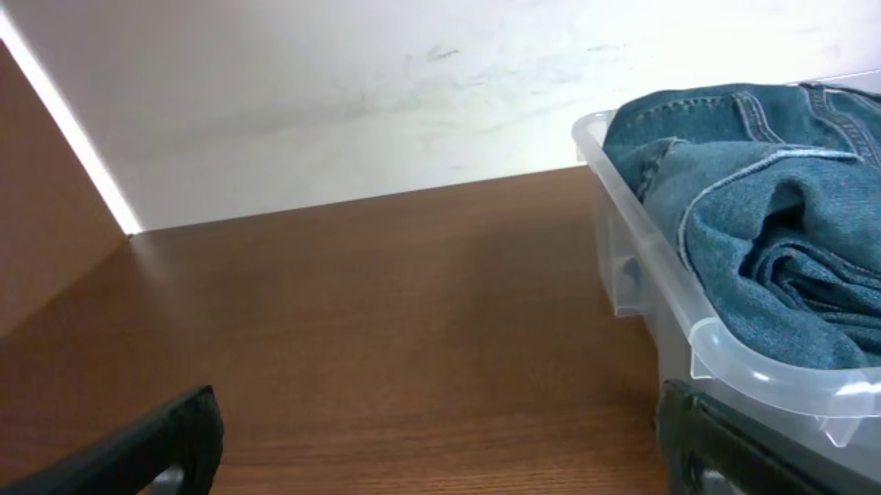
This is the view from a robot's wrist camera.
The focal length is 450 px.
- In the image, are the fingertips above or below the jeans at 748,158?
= below
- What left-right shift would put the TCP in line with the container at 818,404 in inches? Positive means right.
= 4.2
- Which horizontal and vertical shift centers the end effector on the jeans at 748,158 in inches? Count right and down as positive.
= 4.8, -1.1
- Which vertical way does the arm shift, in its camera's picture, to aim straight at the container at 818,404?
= down
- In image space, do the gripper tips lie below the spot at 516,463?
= no
